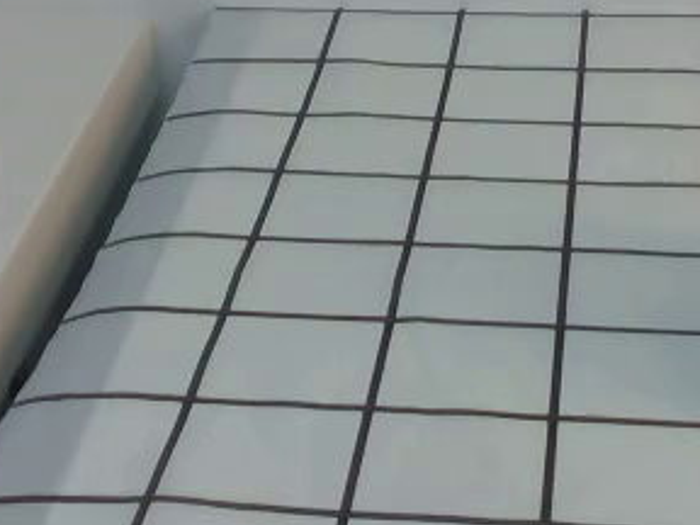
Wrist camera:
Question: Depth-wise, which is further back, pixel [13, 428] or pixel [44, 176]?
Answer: Pixel [44, 176].

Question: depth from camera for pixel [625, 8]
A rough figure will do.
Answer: 59 cm.

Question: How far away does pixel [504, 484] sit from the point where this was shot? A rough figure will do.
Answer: 37 cm.

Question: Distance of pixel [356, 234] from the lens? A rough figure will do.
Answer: 47 cm.

